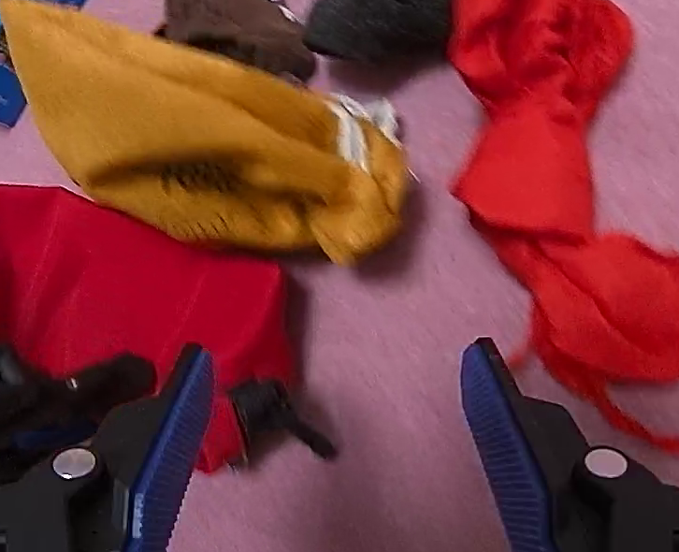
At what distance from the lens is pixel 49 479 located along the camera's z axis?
7.5 cm

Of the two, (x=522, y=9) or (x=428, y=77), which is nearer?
(x=522, y=9)

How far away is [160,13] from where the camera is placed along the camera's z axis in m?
0.271

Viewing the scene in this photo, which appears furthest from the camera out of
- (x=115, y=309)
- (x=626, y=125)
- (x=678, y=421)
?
(x=115, y=309)

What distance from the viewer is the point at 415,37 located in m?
0.186

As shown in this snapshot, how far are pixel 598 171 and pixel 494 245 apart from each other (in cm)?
4.5

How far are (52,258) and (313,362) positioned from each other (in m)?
0.108

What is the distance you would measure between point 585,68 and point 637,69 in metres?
0.028

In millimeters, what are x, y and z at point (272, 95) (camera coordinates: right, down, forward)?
(-20, -53, 162)

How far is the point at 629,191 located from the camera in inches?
6.74

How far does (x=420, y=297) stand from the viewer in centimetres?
19.4

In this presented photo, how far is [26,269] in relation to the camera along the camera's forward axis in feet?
0.670

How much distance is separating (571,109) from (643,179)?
37 millimetres

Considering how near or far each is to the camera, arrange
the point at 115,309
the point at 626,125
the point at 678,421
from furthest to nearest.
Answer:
the point at 115,309 > the point at 626,125 > the point at 678,421

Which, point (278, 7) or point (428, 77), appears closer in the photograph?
point (428, 77)

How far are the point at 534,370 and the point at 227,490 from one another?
0.396 feet

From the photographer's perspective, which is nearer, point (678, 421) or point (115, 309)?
point (678, 421)

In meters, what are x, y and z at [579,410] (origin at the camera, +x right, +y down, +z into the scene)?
(0.075, 0.043, 0.166)

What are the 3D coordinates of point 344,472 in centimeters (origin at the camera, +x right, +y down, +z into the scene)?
(0.2, 6.9, 19.3)

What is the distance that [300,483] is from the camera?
0.197 meters

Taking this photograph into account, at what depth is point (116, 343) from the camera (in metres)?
0.204

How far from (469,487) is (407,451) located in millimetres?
25

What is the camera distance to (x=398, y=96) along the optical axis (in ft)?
0.690
